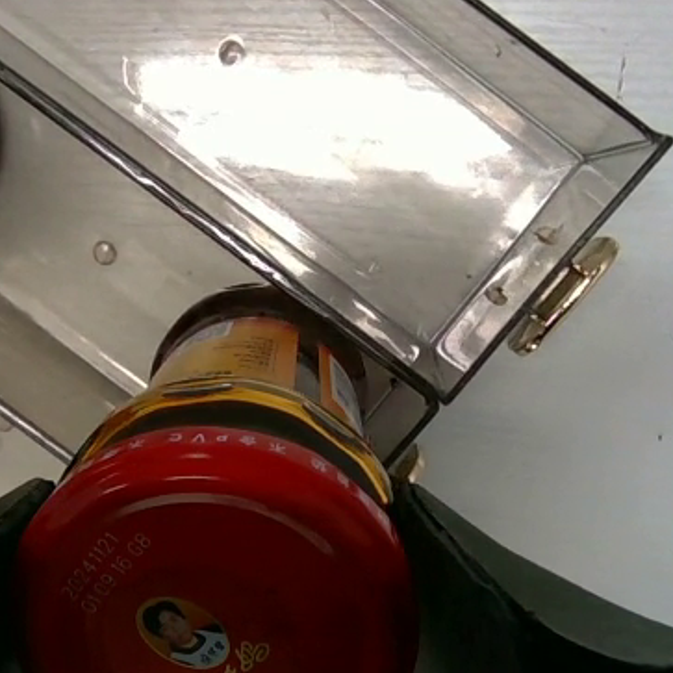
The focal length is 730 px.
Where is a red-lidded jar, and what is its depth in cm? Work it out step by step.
Pixel: (212, 577)
Opposite edges: (20, 563), (389, 519)
Size in pixels = √((389 − 20)² + (563 − 519)²) = 372 px
Actual size ≈ 5.7 cm
Distance = focal length × actual size ÷ size in pixels = 730 × 5.7 ÷ 372 = 11.2 cm
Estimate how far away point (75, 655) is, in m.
0.116
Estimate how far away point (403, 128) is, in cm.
22.9
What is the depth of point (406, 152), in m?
0.231
